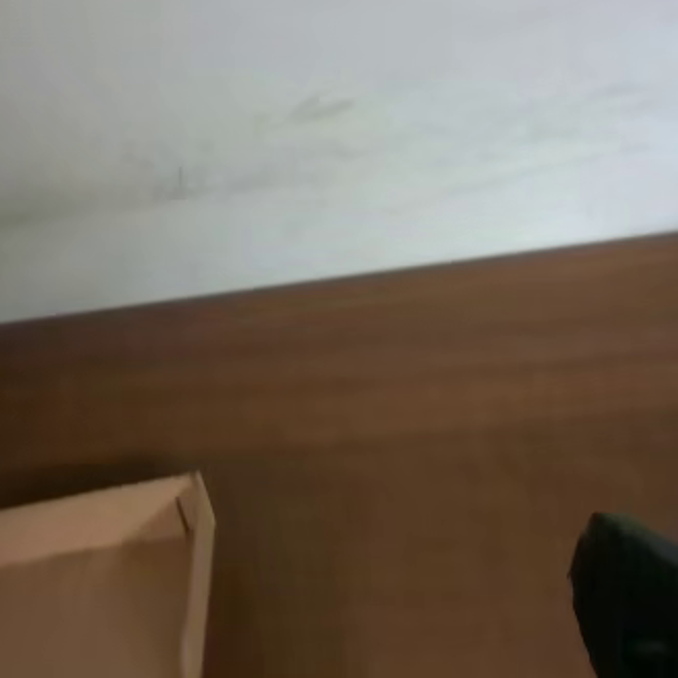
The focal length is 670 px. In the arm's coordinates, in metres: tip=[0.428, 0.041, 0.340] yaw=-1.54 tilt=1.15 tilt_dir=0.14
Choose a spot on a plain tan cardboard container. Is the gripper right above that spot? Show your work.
Plain tan cardboard container: at (79, 575)
Where the gripper would land: below the image
Gap right in the image ≈ -0.208 m
Gap up in the image ≈ 0.112 m
Image right, in the arm's axes = (cos(yaw), sin(yaw)) = (cos(-1.54), sin(-1.54)) = (0.031, -1.000)
Image up, in the arm's axes = (-sin(yaw), cos(yaw)) = (1.000, 0.031)
Move = gap right · image right + gap up · image up = -0.208 · (0.031, -1.000) + 0.112 · (1.000, 0.031) = (0.106, 0.211) m
New position = tip + move = (0.428, 0.041) + (0.106, 0.211) = (0.534, 0.252) m
Distance to move = √(0.106² + 0.211²) = 0.236 m
Lined up (within 0.02 m)? 0.236 ≥ 0.02, so no
